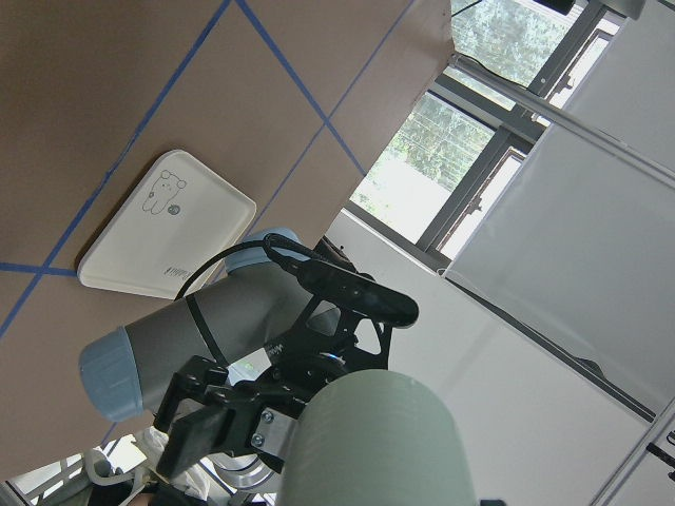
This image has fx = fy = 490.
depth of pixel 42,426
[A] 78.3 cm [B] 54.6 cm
[A] 78.3 cm
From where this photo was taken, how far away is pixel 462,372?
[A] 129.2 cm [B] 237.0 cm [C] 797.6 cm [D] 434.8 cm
[B] 237.0 cm
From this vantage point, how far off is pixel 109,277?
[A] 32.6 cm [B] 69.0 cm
[B] 69.0 cm
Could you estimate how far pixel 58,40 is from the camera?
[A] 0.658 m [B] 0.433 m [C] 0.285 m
[B] 0.433 m
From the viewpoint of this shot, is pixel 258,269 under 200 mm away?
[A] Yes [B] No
[B] No
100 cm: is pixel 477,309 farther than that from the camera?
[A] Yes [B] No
[A] Yes
